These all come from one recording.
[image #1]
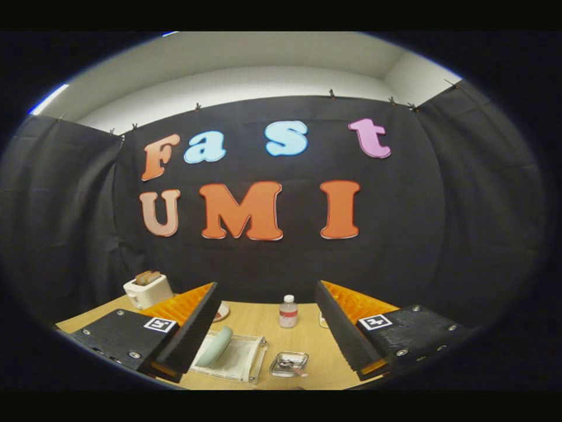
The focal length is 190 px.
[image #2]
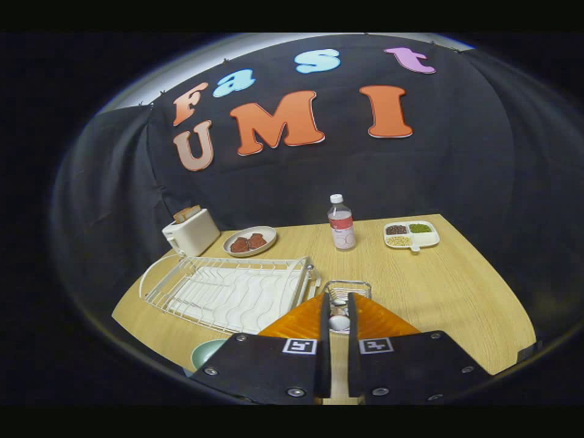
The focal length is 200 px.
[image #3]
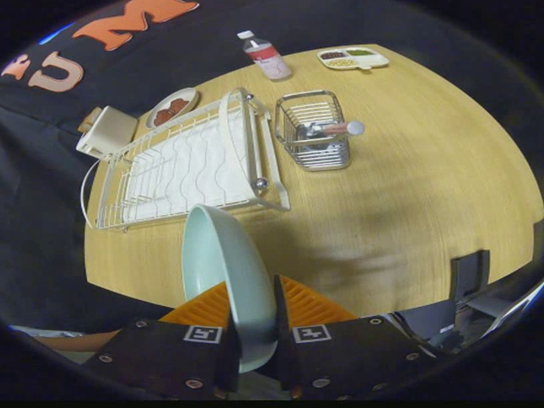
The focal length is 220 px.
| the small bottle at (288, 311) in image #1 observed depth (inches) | 19.7 |
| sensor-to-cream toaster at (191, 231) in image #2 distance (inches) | 26.2 |
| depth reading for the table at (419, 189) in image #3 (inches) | 10.6 |
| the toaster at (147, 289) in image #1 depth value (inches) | 21.1 |
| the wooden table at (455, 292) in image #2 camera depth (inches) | 11.0 |
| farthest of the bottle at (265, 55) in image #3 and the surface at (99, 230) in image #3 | surface at (99, 230) in image #3 |
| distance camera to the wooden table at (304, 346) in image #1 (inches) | 17.4 |
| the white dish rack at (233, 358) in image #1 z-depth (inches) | 14.1 |
